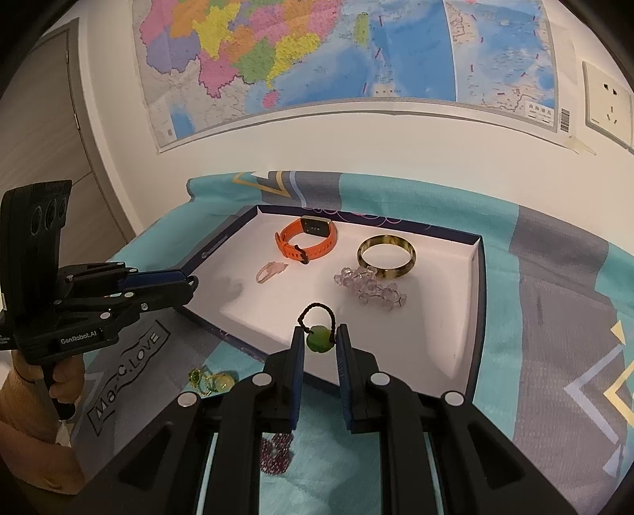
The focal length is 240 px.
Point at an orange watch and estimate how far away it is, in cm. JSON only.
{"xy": [316, 226], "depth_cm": 28.8}
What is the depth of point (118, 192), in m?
0.97
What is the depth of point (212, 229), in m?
0.37
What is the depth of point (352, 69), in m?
0.23
